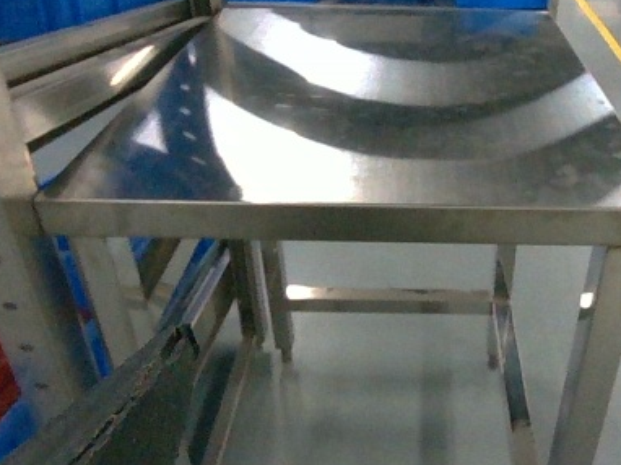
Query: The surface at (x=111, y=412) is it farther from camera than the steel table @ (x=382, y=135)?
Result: no
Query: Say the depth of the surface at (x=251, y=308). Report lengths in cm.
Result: 143.4 cm
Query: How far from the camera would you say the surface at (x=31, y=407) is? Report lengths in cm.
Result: 68.2 cm
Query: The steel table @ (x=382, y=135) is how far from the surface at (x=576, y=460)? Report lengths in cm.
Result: 41.6 cm
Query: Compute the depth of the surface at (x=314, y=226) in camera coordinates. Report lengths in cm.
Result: 55.9 cm
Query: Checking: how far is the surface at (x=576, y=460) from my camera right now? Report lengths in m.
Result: 0.701 m
